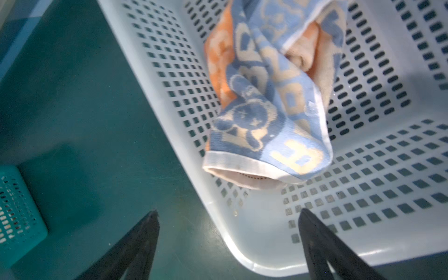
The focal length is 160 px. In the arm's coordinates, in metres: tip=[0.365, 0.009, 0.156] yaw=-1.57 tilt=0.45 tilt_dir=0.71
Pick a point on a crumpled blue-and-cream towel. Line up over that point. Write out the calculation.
Crumpled blue-and-cream towel: at (266, 97)
Where the gripper would land: (241, 178)
Error right in the picture ≈ 0.021 m
Error up in the picture ≈ 0.074 m
Picture right, in the arm's axes = (cos(yaw), sin(yaw)) = (cos(-1.57), sin(-1.57)) = (0.001, -1.000)
Picture up, in the arm's axes = (-sin(yaw), cos(yaw)) = (1.000, 0.001)
Move = error right · picture right + error up · picture up = 0.021 · (0.001, -1.000) + 0.074 · (1.000, 0.001) = (0.074, -0.021) m
Target = tip + move = (0.365, 0.009) + (0.074, -0.021) = (0.439, -0.012) m
Length of the move = √(0.074² + (-0.021)²) = 0.077 m
Lined up to begin with (within 0.02 m)? 0.077 ≥ 0.02, so no
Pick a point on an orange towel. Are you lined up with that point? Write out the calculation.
Orange towel: at (218, 55)
Where the gripper would land: (241, 178)
Error right in the picture ≈ -0.034 m
Error up in the picture ≈ 0.120 m
Picture right, in the arm's axes = (cos(yaw), sin(yaw)) = (cos(-1.57), sin(-1.57)) = (0.001, -1.000)
Picture up, in the arm's axes = (-sin(yaw), cos(yaw)) = (1.000, 0.001)
Move = error right · picture right + error up · picture up = -0.034 · (0.001, -1.000) + 0.120 · (1.000, 0.001) = (0.120, 0.034) m
Target = tip + move = (0.365, 0.009) + (0.120, 0.034) = (0.485, 0.043) m
Length of the move = √(0.120² + 0.034²) = 0.125 m
Lined up (within 0.02 m)? 0.125 ≥ 0.02, so no
